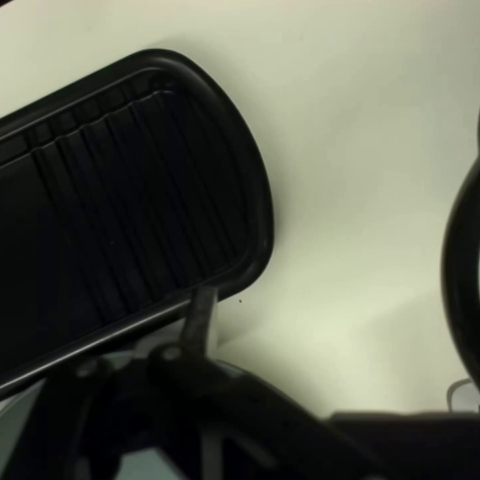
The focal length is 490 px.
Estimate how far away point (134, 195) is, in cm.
31.2
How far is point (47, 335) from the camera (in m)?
0.312
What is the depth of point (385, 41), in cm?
30.6
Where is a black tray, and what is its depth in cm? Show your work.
Pixel: (38, 241)
Opposite edges: (5, 117), (110, 347)
Size in pixels = √((110 - 5)² + (347 - 117)²) = 253 px
Actual size ≈ 15.2 cm
Distance from the camera = focal length · actual size / size in pixels = 490 · 15.2 / 253 = 29.4 cm
